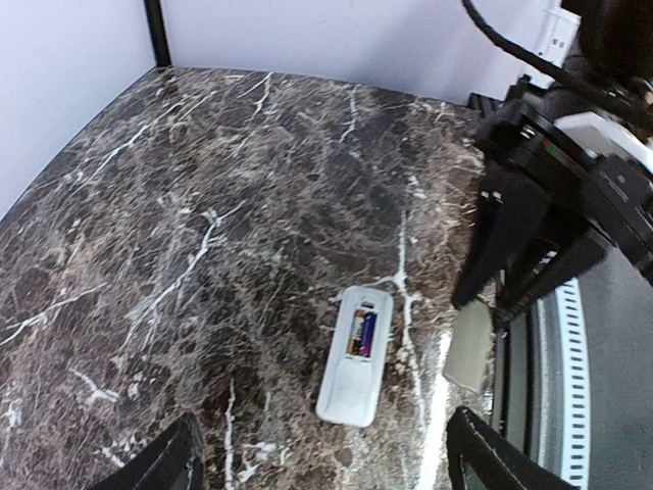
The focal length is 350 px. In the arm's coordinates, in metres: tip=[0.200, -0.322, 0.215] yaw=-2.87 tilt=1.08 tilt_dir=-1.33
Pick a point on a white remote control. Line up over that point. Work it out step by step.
White remote control: at (348, 400)
Spot straight below the gripper: (312, 463)
Error right in the image ≈ 0.030 m
Error up in the image ≈ 0.052 m
Image right, in the arm's axes = (cos(yaw), sin(yaw)) = (cos(-2.87), sin(-2.87)) = (-0.963, -0.268)
Image up, in the arm's axes = (-sin(yaw), cos(yaw)) = (0.268, -0.963)
Move = error right × image right + error up × image up = 0.030 × (-0.963, -0.268) + 0.052 × (0.268, -0.963) = (-0.015, -0.058) m
Goal = tip + move = (0.200, -0.322) + (-0.015, -0.058) = (0.185, -0.380) m
Length of the move = √((-0.015)² + (-0.058)²) = 0.060 m
Lined up to begin with (within 0.02 m)? 0.060 ≥ 0.02, so no
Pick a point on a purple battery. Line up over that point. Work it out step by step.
Purple battery: at (370, 319)
Spot straight below the gripper: (312, 463)
Error right in the image ≈ 0.054 m
Error up in the image ≈ 0.127 m
Image right, in the arm's axes = (cos(yaw), sin(yaw)) = (cos(-2.87), sin(-2.87)) = (-0.963, -0.268)
Image up, in the arm's axes = (-sin(yaw), cos(yaw)) = (0.268, -0.963)
Move = error right × image right + error up × image up = 0.054 × (-0.963, -0.268) + 0.127 × (0.268, -0.963) = (-0.018, -0.137) m
Goal = tip + move = (0.200, -0.322) + (-0.018, -0.137) = (0.182, -0.459) m
Length of the move = √((-0.018)² + (-0.137)²) = 0.138 m
Lined up to begin with (within 0.02 m)? 0.138 ≥ 0.02, so no
